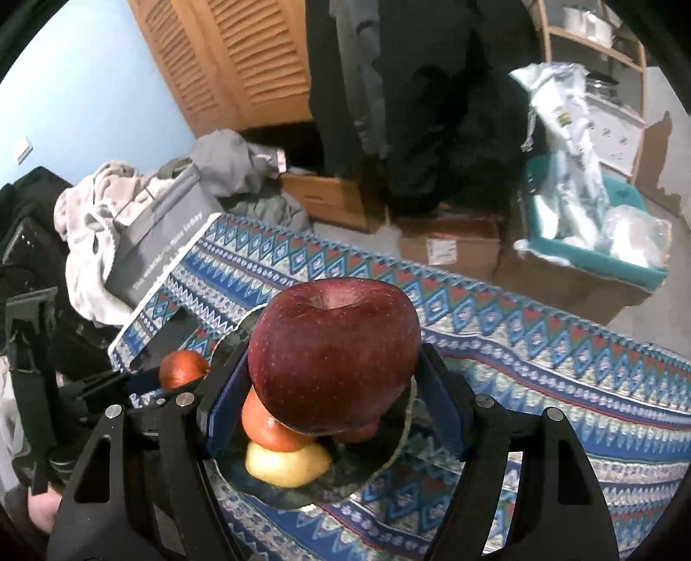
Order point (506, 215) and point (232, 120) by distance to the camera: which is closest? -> point (506, 215)
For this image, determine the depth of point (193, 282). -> 449 mm
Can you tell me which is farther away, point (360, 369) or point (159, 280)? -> point (159, 280)
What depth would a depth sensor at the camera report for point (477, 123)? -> 407 mm
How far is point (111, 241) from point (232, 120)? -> 628 mm
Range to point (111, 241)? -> 372 mm
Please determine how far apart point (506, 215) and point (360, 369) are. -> 667 mm
